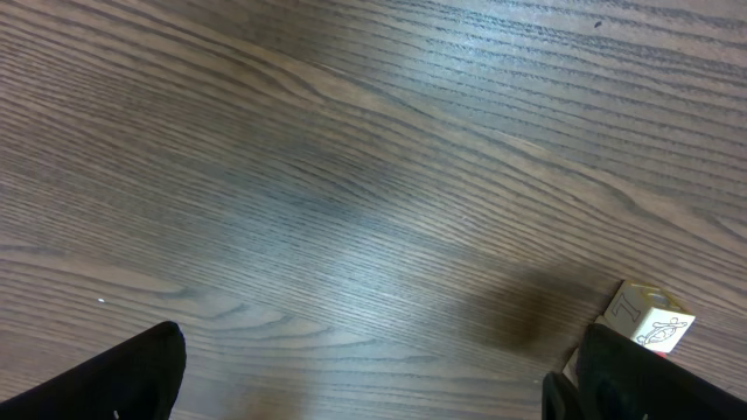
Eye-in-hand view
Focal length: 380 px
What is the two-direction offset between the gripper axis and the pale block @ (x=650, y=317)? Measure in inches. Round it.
right: 7, down: 3
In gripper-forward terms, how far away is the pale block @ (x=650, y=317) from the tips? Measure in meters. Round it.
0.11
